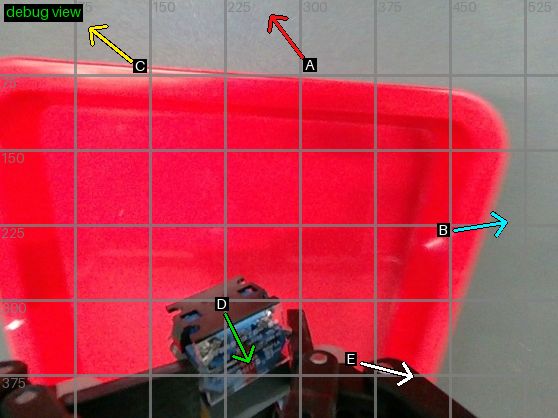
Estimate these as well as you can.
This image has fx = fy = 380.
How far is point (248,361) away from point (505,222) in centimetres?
Around 19.4 centimeters.

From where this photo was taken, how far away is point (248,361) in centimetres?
Approximately 13.1 centimeters.

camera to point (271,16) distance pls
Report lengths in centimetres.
Depth: 18.2 centimeters.

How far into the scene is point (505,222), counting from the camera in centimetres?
Depth: 23.9 centimeters.

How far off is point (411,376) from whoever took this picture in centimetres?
I'd say 10.8 centimeters.

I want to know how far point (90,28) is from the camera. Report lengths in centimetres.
17.8 centimeters, roughly.

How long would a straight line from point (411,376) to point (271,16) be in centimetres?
Straight line: 16.5 centimeters.

